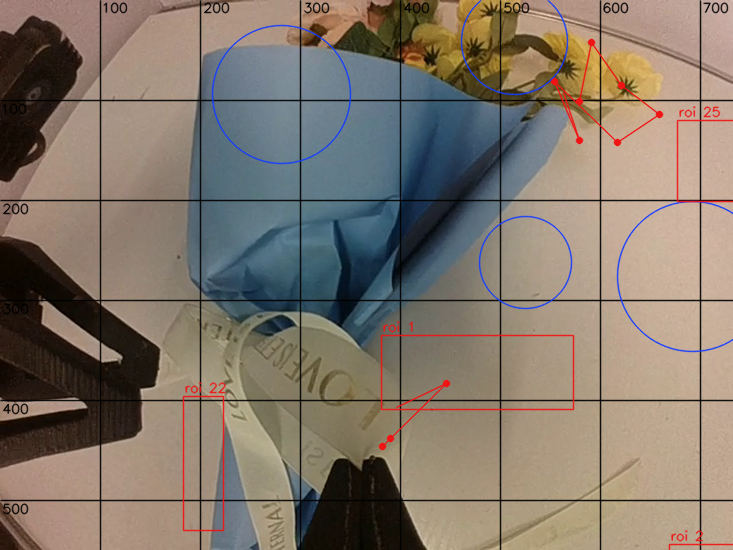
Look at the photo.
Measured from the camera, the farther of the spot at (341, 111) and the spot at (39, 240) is the spot at (39, 240).
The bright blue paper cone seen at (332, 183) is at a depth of 181 mm.
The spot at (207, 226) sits 201 mm from the camera.
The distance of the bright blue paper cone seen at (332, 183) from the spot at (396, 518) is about 148 mm.
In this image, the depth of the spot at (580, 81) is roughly 278 mm.
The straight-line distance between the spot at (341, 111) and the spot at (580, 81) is 247 mm.
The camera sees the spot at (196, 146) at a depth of 198 mm.
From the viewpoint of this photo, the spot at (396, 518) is 65 mm away.
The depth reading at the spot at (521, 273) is 257 mm.
